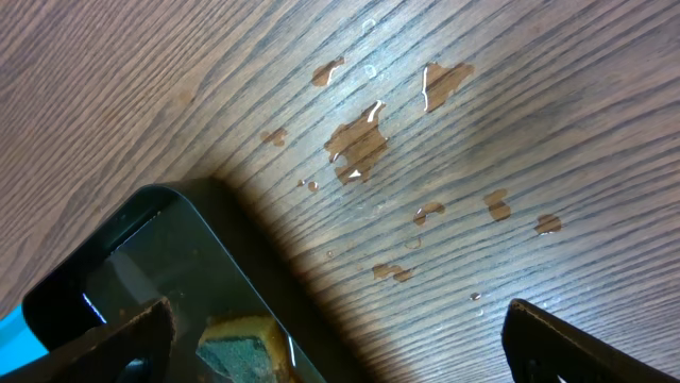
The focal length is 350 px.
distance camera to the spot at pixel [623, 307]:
6.9 inches.
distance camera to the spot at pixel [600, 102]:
6.0 inches.
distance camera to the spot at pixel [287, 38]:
7.1 inches.
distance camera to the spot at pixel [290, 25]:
7.0 inches.
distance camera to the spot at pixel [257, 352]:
8.3 inches.
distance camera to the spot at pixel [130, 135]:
8.9 inches.
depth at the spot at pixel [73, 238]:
10.6 inches.
